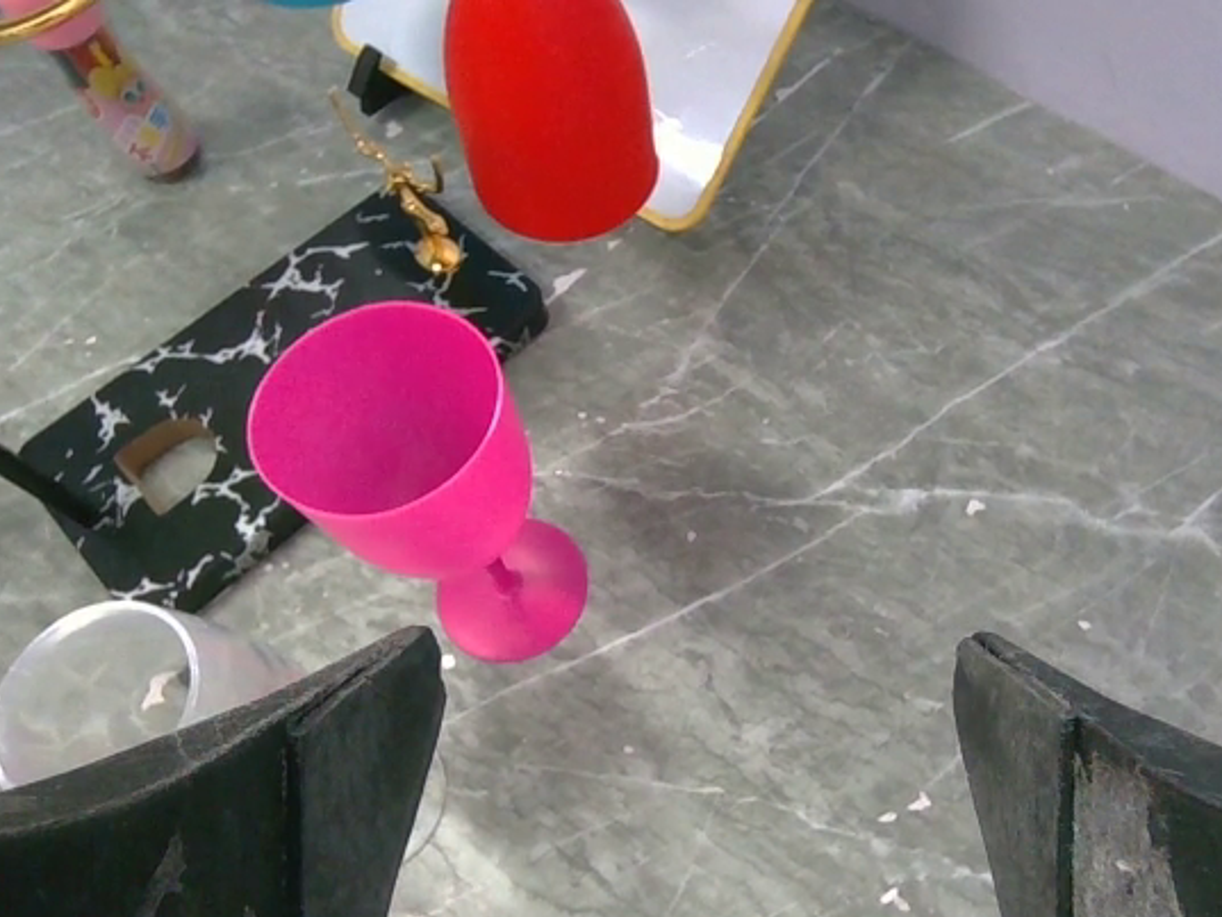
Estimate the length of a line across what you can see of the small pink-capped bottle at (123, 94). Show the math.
Real size ≈ 3.6 cm
Opposite edges: (96, 117), (145, 77)
Size in pixels = √((145 - 96)² + (117 - 77)²) = 63 px
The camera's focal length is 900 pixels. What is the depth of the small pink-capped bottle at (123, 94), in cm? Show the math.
Depth = focal length × real size / size in pixels = 900 × 3.6 / 63 = 51.4 cm
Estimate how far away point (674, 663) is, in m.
0.419
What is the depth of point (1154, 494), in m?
0.440
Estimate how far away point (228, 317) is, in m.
0.491
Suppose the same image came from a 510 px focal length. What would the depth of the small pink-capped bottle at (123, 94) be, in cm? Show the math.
Depth = focal length × real size / size in pixels = 510 × 3.6 / 63 = 29.1 cm
